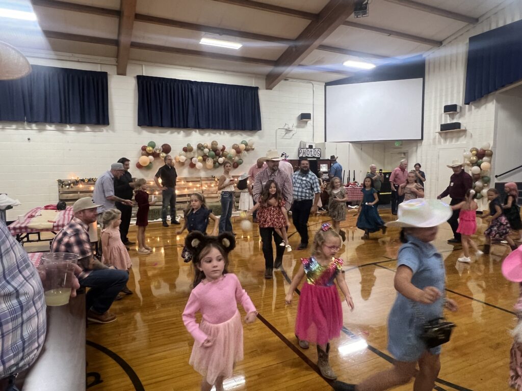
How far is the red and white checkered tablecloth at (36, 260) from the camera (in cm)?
326.0
